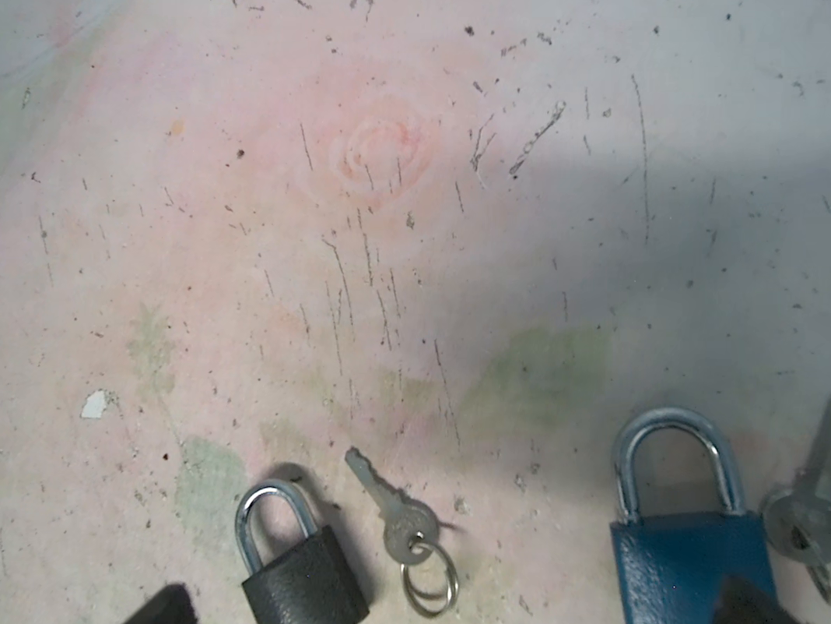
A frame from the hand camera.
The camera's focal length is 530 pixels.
In a horizontally flipped copy of this photo, is the small grey padlock at (305, 598) to the left or right of the blue padlock at (678, 552)? Right.
Suppose the image is cut down the middle and the two halves trade places. Would the blue padlock at (678, 552) then sit in the left-hand half? Yes.
